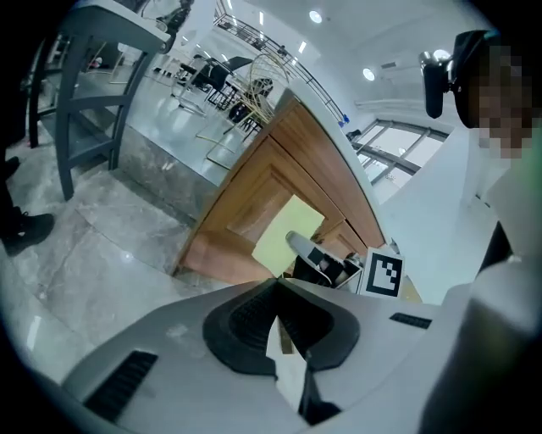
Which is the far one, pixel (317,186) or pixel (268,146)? Of pixel (317,186) and pixel (268,146), the one farther from the camera is pixel (317,186).
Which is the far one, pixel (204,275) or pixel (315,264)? Of pixel (204,275) and pixel (315,264), the one farther from the camera is pixel (204,275).
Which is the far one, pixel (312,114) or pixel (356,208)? Of pixel (312,114) and pixel (356,208), the one farther from the camera is pixel (356,208).
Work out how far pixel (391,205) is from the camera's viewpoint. Seen from the camera, pixel (391,205) lies at a depth of 211.8 cm.
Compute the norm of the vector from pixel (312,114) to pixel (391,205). Taking depth into account, pixel (312,114) and pixel (391,205) are 309.1 cm apart.
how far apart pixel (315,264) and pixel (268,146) Taking depth into account, pixel (315,264) and pixel (268,146) are 20.3 cm apart.
